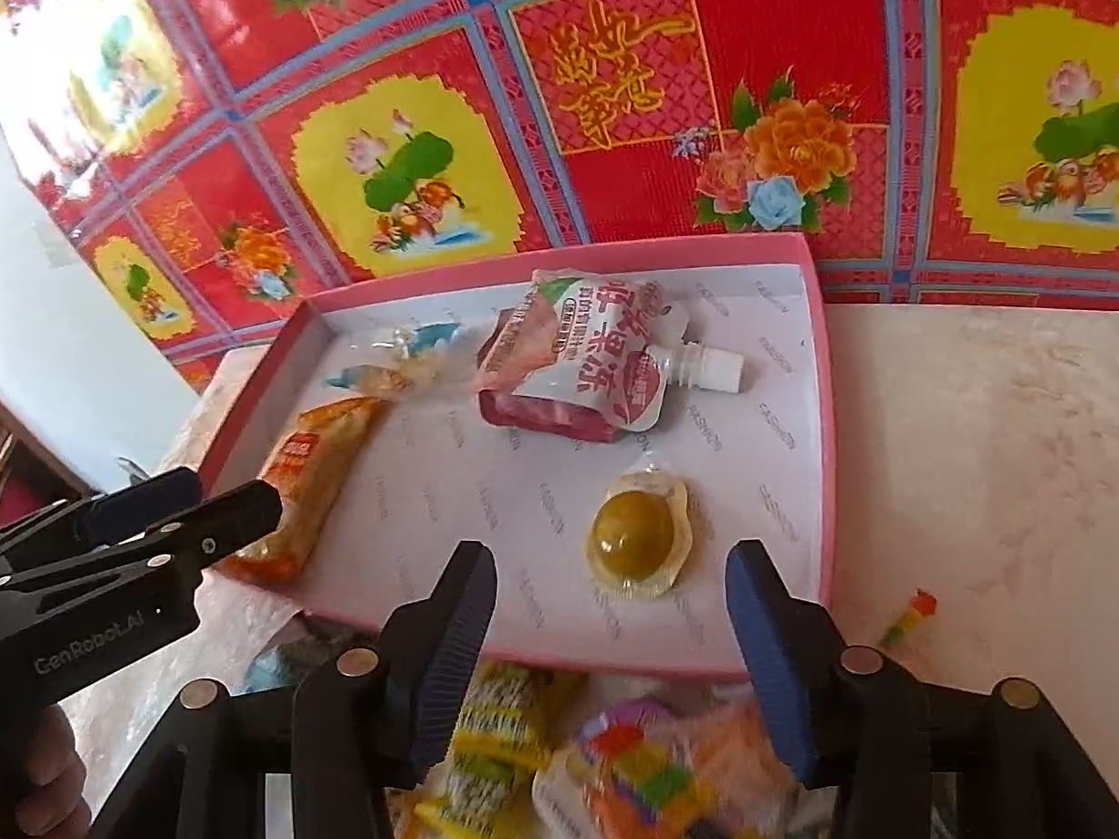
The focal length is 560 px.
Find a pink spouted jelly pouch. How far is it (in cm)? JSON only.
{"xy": [584, 362], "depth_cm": 20.1}
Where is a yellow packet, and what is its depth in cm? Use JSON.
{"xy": [477, 807], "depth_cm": 12.4}
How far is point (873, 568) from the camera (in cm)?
15.9
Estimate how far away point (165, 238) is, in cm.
27.7
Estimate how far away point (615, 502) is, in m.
0.177
